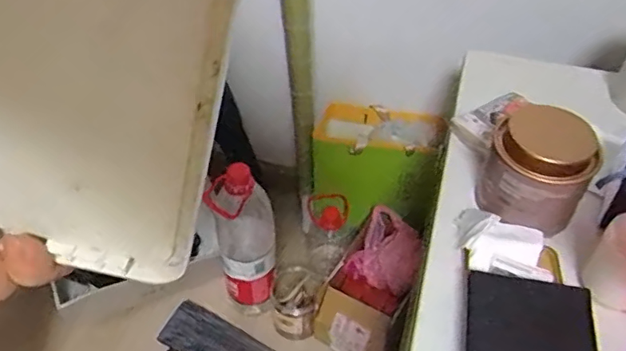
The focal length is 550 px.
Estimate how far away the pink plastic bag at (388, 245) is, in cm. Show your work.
Edges: (405, 222), (370, 285)
Actual span ~ 11.5 cm
Span in the image = sqrt((405 - 370)**2 + (285 - 222)**2) = 72 px
Depth = focal length * actual span / span in the image = 550 * 11.5 / 72 = 87.8 cm
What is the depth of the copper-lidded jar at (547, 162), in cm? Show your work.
Edges: (559, 107), (517, 225)
Actual span ~ 11.1 cm
Span in the image = sqrt((559 - 517)**2 + (225 - 107)**2) = 125 px
Depth = focal length * actual span / span in the image = 550 * 11.1 / 125 = 48.8 cm
